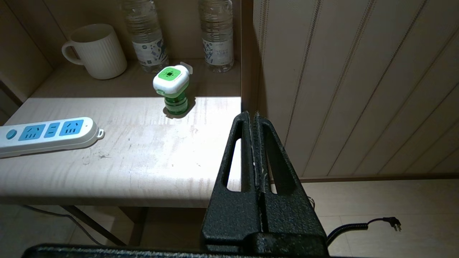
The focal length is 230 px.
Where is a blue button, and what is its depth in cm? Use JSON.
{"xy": [12, 133], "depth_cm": 40.2}
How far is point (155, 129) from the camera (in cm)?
41.3
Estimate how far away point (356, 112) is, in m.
0.703
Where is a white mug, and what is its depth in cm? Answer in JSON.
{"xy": [94, 42], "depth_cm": 46.2}
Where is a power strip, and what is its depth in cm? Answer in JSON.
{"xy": [70, 133], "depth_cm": 39.7}
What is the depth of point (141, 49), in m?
0.497
